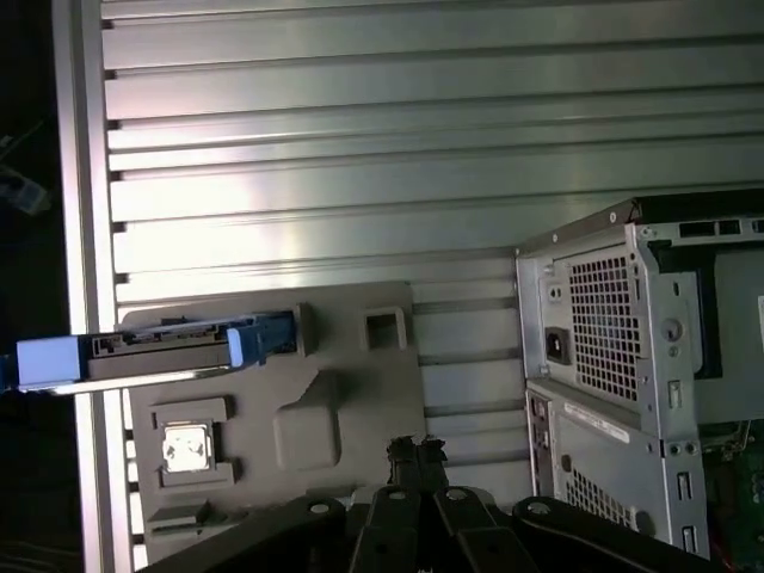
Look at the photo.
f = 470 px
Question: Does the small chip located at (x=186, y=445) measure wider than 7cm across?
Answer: no

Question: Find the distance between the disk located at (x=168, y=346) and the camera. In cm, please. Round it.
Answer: 21cm

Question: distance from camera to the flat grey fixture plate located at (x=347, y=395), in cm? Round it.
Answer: 35cm

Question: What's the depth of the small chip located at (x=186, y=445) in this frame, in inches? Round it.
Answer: 13in

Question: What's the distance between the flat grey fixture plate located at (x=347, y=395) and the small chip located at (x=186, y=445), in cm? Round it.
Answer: 12cm

